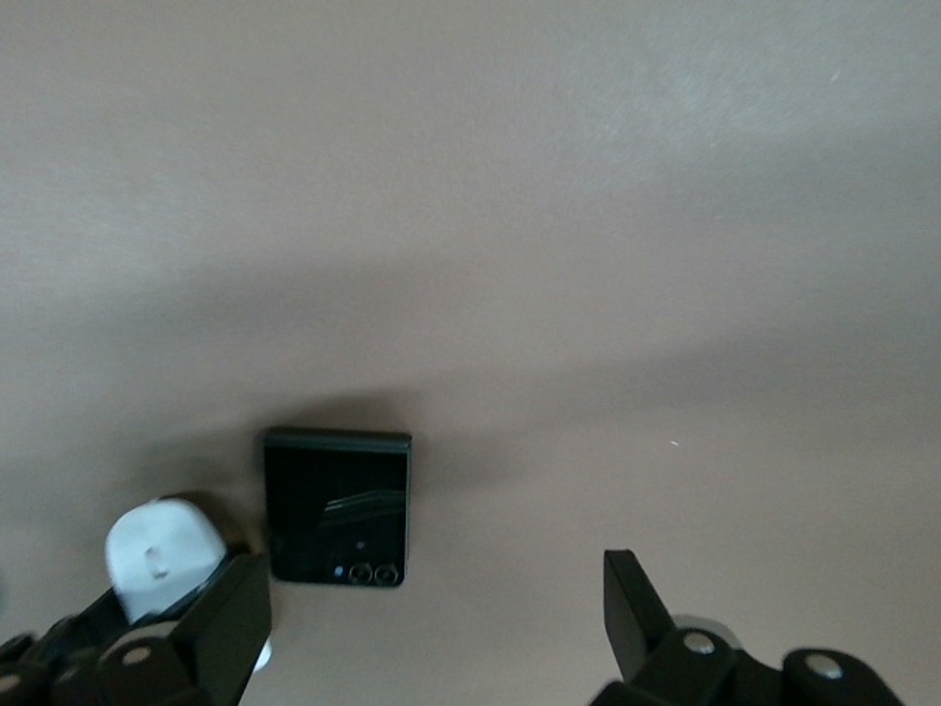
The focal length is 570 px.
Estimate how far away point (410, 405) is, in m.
0.283
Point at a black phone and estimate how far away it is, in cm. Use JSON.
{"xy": [334, 484], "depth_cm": 27.7}
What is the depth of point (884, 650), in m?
0.324
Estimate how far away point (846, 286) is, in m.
0.269
